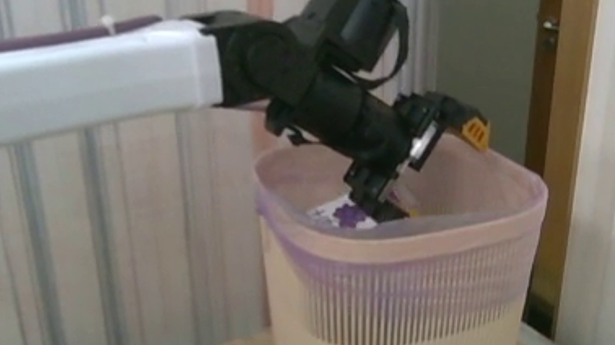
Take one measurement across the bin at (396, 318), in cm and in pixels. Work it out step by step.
Actual size ≈ 22.6 cm
Edges: (274, 335), (519, 315)
Size in pixels = √((519 - 274)² + (335 - 315)²) = 246 px
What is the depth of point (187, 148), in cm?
81.9
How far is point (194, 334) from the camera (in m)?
0.900
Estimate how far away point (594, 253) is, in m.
0.859
